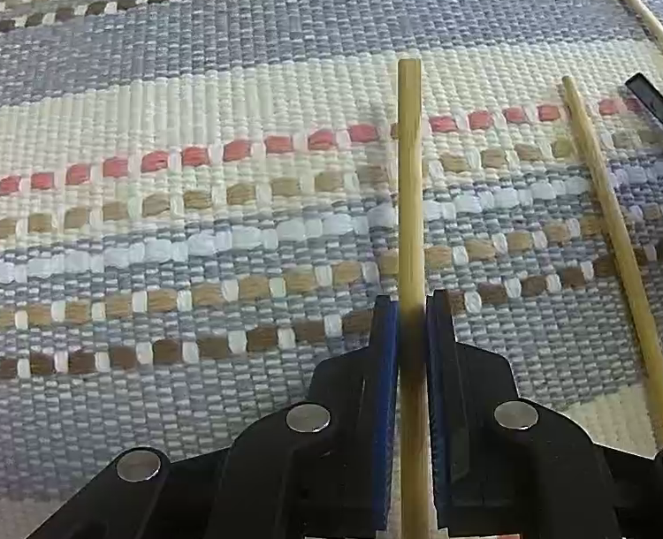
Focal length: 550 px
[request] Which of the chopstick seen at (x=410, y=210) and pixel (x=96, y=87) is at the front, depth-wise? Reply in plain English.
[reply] That's the chopstick seen at (x=410, y=210).
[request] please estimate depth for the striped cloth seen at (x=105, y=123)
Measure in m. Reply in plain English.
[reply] Depth: 0.158 m.
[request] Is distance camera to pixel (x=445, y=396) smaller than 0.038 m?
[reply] No
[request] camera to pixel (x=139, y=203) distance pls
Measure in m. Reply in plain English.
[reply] Around 0.151 m.
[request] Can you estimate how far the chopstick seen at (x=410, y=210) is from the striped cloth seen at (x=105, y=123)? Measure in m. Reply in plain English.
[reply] About 0.100 m.
